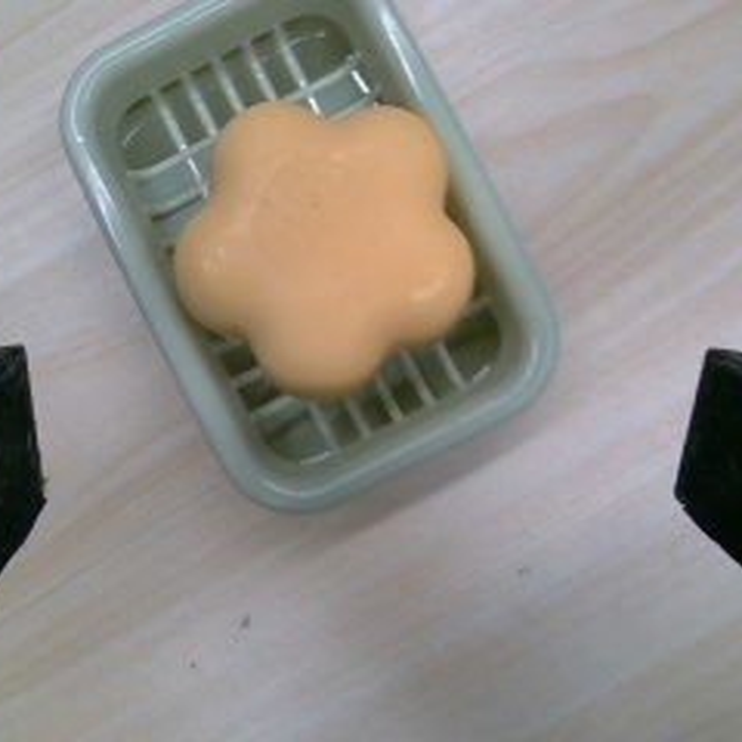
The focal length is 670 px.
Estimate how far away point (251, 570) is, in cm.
18.7
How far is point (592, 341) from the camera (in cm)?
18.2
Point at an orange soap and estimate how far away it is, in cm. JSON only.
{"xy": [329, 245], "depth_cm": 14.1}
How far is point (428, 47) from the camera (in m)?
0.184
